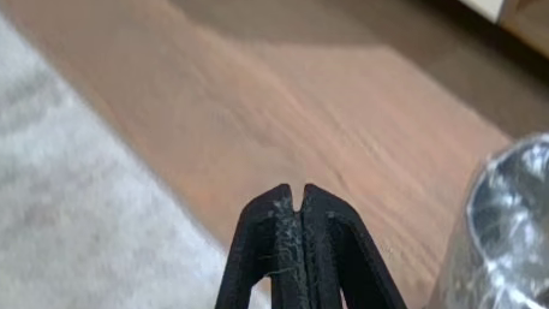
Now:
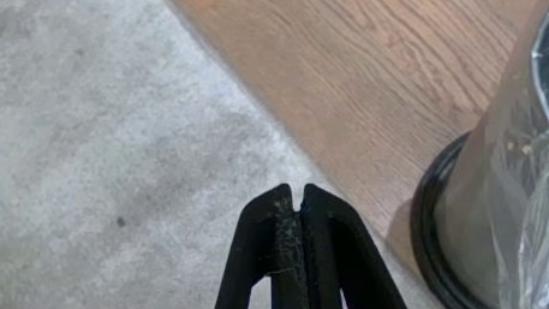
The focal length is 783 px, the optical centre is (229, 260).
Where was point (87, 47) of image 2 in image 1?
[102, 233]
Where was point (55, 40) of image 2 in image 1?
[76, 227]
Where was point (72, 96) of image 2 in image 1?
[88, 273]
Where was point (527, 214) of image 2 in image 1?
out of view
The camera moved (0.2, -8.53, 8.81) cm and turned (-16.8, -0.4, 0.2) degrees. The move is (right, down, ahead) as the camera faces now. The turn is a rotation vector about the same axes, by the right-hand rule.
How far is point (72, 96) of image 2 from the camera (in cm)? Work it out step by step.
Match in image 1: (88, 273)
Lens distortion: small
Corrected for the turn = (88, 273) rotated by (16.8, 0.4, -0.2) degrees = (88, 38)
Shift in y = 38 - 96 = -58 px
Pixels from centre = 38 - 260 = -222 px
Depth = (focal length * move down - pixels from centre * move ahead) / shift = (783 * (-8.53) - (-222) * 8.81) / (-58) = (-6678.99 - (-1955.82)) / (-58) = -4723.17 / (-58) = 81.4 cm
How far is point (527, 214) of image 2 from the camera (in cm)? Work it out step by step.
Match in image 1: out of view, so can't triangulate
Depth: about 46.7 cm
